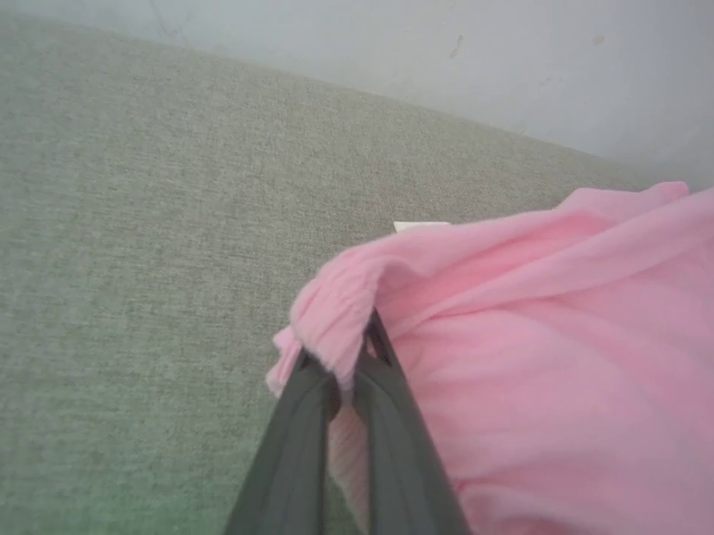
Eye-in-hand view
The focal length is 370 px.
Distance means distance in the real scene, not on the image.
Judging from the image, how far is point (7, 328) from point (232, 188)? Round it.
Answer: 0.09 m
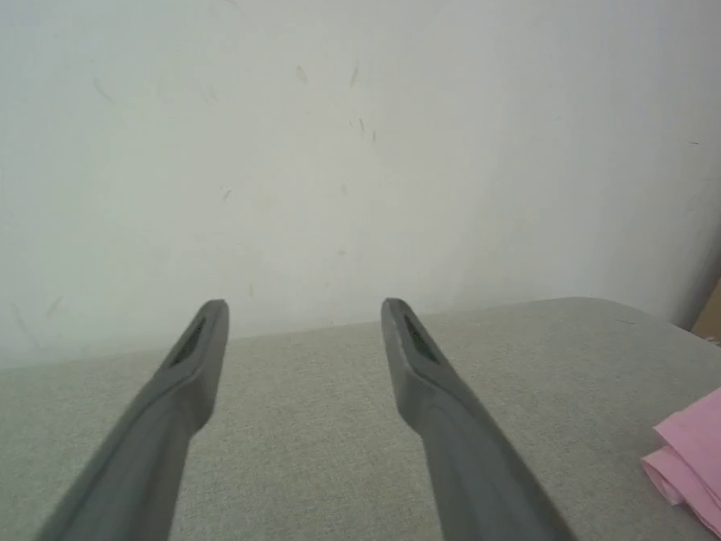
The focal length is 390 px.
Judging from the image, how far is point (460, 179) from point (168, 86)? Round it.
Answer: 0.39 m
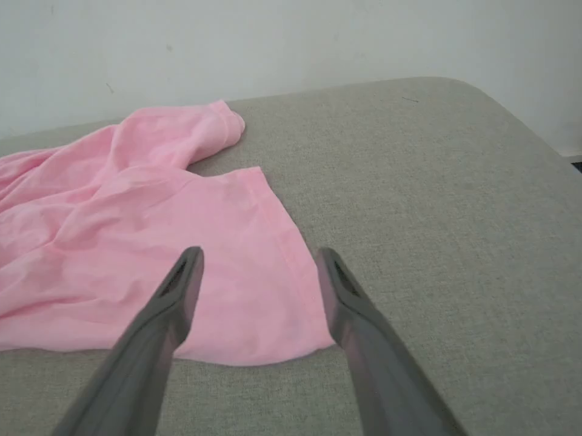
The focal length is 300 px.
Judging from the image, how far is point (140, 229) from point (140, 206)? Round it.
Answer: 0.02 m
